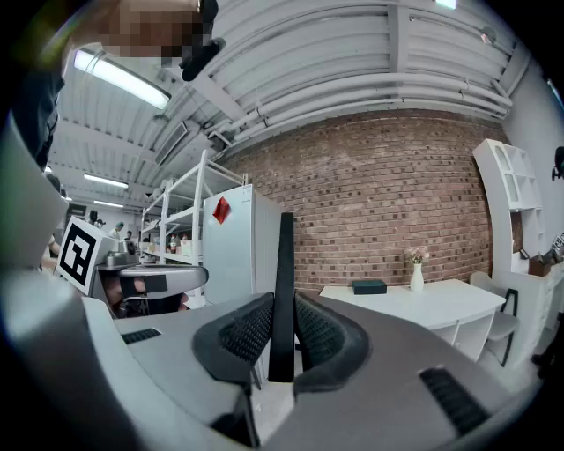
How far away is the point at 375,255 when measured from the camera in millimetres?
1022

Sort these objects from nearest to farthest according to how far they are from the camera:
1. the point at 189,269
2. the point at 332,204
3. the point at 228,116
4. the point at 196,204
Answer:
1. the point at 189,269
2. the point at 196,204
3. the point at 332,204
4. the point at 228,116

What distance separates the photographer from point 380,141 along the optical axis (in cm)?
107.6

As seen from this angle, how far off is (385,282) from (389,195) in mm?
766

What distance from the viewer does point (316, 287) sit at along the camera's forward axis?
3.928ft

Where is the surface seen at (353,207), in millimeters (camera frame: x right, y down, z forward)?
(629, -168, 1146)

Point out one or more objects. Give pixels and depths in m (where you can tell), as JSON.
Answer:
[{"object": "dark box", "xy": [369, 287], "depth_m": 0.848}, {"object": "small vase", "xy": [418, 274]}]

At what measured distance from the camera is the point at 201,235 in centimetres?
115.6

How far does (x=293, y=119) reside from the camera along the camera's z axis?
4.253 feet

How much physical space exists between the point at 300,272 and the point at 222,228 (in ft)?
2.75

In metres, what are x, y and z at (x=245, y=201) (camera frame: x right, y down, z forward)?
(-0.257, -0.159, 0.842)

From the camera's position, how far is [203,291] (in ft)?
3.28

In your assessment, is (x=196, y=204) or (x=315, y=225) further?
(x=315, y=225)

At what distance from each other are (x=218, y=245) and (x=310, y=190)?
99.0cm

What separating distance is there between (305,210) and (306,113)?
3.658 feet

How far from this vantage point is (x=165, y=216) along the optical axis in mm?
1454

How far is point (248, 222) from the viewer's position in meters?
0.82
